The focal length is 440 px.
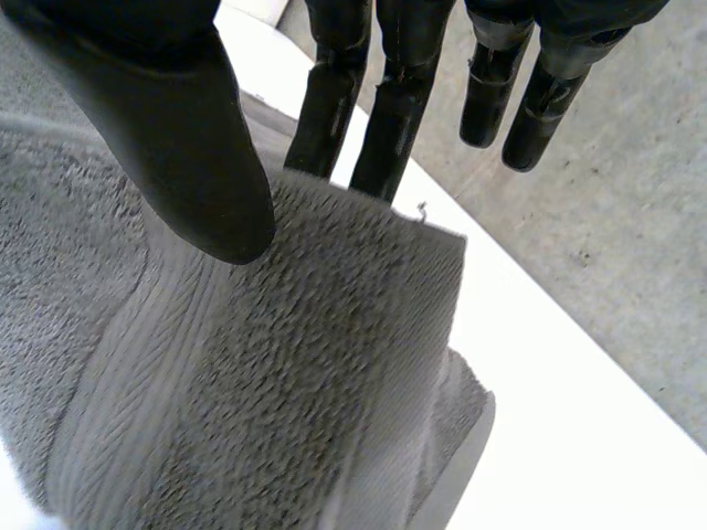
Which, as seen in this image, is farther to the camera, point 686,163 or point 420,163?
point 420,163

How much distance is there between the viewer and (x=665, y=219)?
555 mm

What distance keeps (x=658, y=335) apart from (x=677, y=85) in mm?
318

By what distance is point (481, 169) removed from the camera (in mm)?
699

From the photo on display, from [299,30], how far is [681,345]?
878mm

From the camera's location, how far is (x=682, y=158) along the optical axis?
1.773 feet

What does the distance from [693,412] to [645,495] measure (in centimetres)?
17.0

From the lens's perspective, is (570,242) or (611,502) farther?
(570,242)

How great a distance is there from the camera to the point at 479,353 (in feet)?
1.601

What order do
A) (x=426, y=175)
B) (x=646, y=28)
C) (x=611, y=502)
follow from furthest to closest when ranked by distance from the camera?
1. (x=426, y=175)
2. (x=646, y=28)
3. (x=611, y=502)

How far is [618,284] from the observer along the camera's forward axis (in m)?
0.591

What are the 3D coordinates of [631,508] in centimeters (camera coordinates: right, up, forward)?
(28.1, -24.7, 43.0)

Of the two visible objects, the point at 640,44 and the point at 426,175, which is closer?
the point at 640,44

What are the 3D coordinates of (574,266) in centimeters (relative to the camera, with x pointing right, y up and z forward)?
(32.5, -0.8, 62.4)

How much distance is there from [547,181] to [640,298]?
20.3 cm

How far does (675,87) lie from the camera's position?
1.772 feet

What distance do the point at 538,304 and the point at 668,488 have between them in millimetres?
250

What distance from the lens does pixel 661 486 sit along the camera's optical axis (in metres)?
0.469

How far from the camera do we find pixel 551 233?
2.101 feet

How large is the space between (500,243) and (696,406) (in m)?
0.325

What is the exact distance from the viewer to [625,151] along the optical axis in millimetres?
577

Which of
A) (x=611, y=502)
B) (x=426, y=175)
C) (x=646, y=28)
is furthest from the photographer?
(x=426, y=175)

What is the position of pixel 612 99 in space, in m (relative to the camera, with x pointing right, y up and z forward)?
(0.355, 0.218, 0.582)
